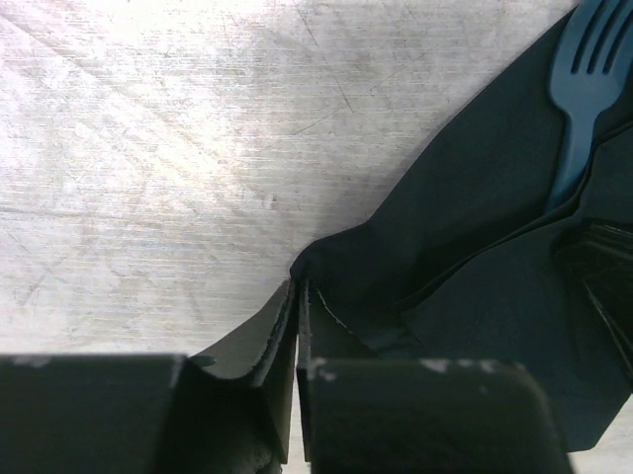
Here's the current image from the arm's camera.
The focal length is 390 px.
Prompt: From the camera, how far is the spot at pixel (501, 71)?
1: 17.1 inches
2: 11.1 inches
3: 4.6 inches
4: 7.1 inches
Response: 3: 4.6 inches

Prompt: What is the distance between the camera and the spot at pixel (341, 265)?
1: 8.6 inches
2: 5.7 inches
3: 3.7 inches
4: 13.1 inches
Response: 2: 5.7 inches

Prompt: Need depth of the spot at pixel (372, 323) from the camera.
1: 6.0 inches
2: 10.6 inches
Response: 1: 6.0 inches

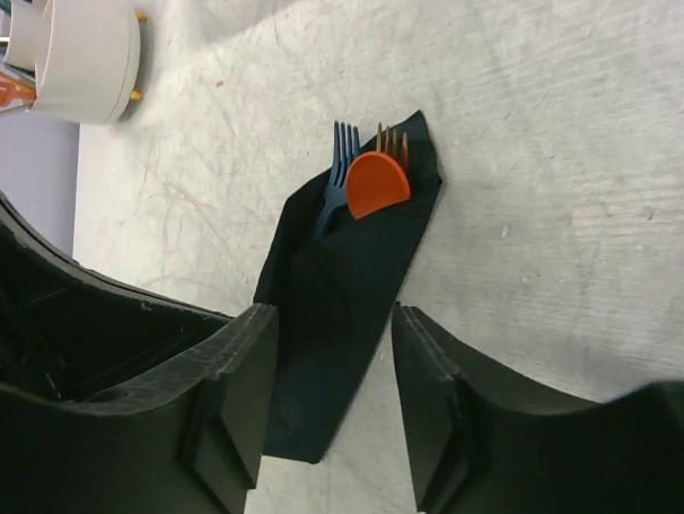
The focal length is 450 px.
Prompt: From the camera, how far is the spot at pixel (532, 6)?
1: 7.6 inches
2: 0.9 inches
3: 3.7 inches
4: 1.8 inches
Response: 1: 7.6 inches

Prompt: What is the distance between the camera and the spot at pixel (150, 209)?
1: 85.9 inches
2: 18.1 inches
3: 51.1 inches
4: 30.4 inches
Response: 2: 18.1 inches

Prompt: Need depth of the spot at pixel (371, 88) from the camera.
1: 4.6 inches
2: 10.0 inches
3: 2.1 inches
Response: 2: 10.0 inches

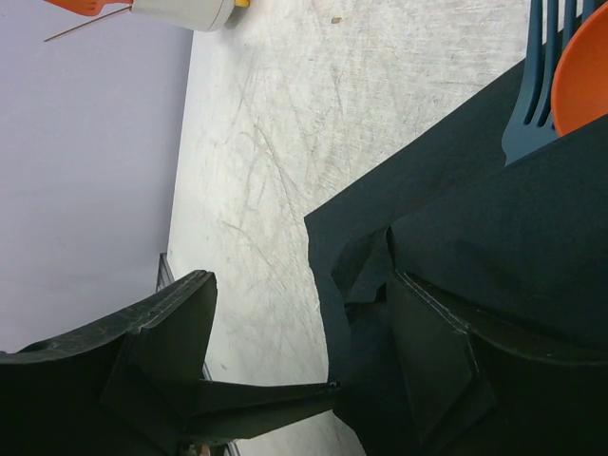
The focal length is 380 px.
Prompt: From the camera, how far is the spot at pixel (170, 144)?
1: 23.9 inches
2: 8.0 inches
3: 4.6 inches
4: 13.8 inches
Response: 1: 23.9 inches

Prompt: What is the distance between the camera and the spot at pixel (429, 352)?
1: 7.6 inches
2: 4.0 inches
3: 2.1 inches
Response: 2: 4.0 inches

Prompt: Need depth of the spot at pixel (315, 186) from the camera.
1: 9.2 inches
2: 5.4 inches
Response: 1: 9.2 inches

